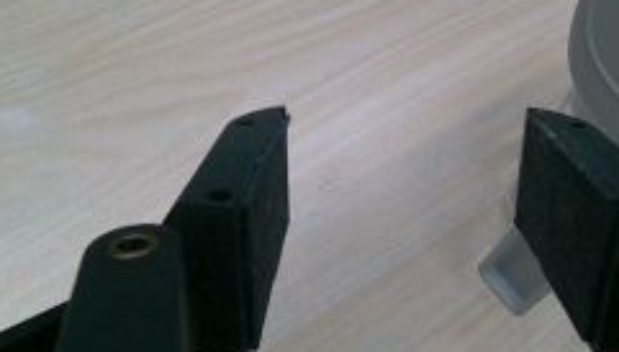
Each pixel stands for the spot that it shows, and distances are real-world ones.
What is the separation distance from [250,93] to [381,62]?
6.6 cm

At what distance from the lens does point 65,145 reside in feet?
0.788

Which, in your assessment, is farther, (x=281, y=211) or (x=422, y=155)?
(x=422, y=155)

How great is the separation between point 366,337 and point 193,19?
0.572 ft

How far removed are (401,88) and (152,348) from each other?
22.2 centimetres

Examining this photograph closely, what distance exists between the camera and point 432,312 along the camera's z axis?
210mm

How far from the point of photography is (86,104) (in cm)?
25.2

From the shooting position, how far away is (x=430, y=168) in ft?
0.798

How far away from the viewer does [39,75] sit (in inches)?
10.15

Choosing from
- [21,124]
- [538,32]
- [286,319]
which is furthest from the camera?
[538,32]

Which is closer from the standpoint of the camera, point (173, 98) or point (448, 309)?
point (448, 309)

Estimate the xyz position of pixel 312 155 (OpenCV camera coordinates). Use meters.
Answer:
(0.002, -0.009, 0.243)

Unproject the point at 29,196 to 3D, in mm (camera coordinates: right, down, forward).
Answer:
(-107, 8, 228)

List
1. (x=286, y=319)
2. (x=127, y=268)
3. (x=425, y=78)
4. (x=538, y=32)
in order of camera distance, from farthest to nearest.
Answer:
(x=538, y=32)
(x=425, y=78)
(x=286, y=319)
(x=127, y=268)

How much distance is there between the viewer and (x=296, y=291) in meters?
0.212

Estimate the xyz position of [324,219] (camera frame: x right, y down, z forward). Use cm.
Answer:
(0.7, 1.8, 22.8)

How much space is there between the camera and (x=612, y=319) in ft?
0.262

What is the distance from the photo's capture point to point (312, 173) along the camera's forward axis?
0.784 ft

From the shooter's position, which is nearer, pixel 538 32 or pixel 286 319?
pixel 286 319

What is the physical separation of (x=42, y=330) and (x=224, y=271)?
2.4cm

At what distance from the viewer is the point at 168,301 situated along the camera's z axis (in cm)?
6.6

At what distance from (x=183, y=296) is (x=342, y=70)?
0.213m

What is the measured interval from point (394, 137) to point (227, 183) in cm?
17.4
